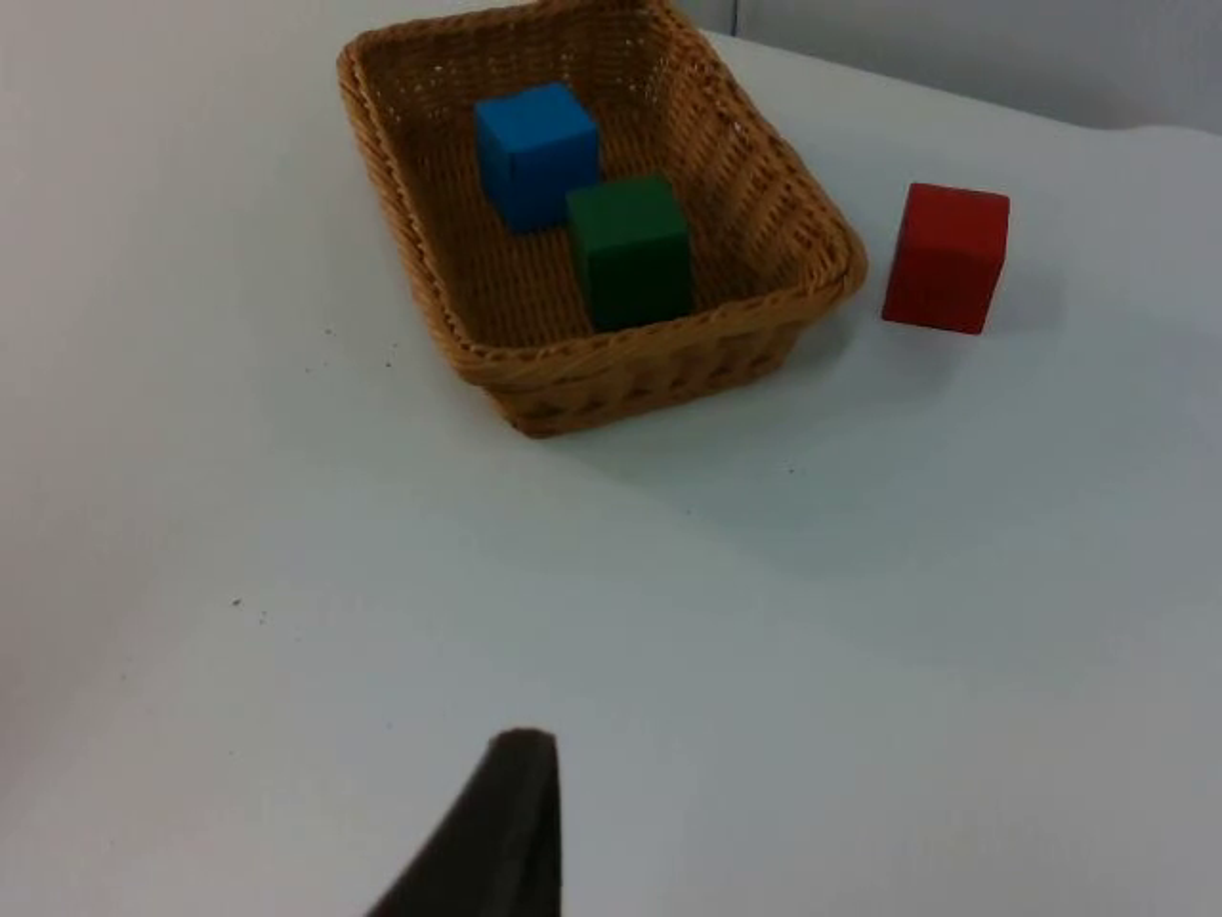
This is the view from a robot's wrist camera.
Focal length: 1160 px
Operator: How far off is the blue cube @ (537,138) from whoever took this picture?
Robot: 580 millimeters
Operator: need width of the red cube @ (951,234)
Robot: 48 millimeters
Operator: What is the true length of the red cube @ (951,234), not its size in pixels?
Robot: 67 millimeters
